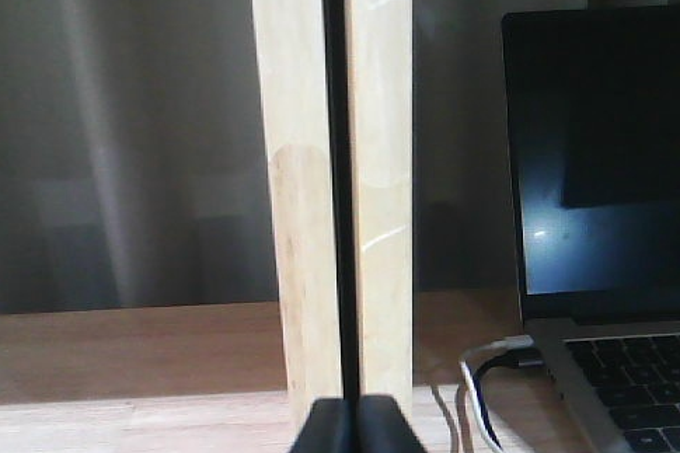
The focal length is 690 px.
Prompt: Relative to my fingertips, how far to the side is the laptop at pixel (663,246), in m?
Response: right: 0.213

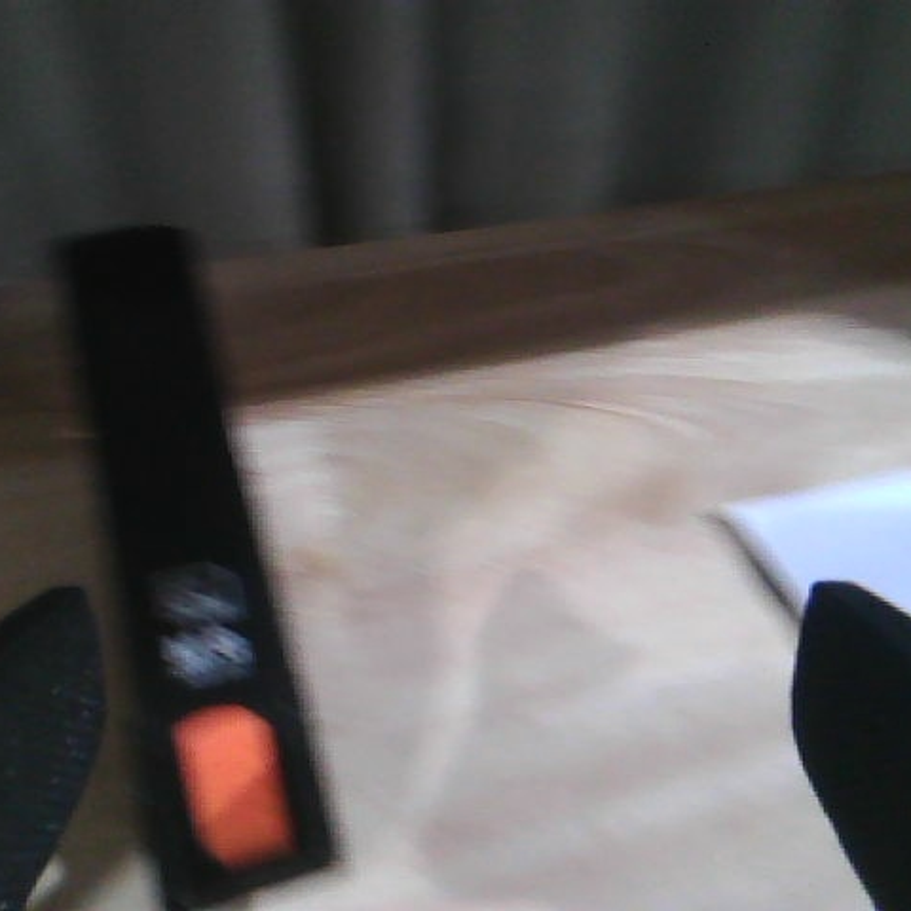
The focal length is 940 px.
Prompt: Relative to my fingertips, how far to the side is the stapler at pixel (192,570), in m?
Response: left: 0.054

